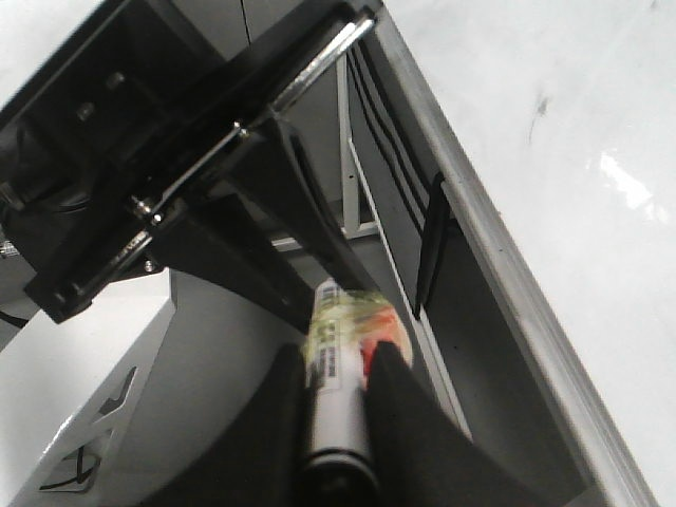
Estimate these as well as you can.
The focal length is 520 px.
Q: Camera-to-surface at (262, 213) range?
(A) 17.7 cm
(B) 27.9 cm
A: (A) 17.7 cm
Q: Which is nearer to the camera, would you say: the surface at (635, 59) or the surface at (64, 464)?
(A) the surface at (635, 59)
(B) the surface at (64, 464)
A: (A) the surface at (635, 59)
Q: What's nearer the camera in this picture, the surface at (303, 326) or the surface at (232, 374)?
(A) the surface at (232, 374)
(B) the surface at (303, 326)
A: (B) the surface at (303, 326)
Q: Along the viewing direction, how far away is the surface at (36, 189)?
(A) 26.8 cm
(B) 17.6 cm
(C) 40.7 cm
A: (B) 17.6 cm
Q: Could you estimate how far the surface at (23, 202) is from the camera?
(A) 10.7 cm
(B) 18.1 cm
(C) 52.2 cm
(D) 30.8 cm
A: (B) 18.1 cm
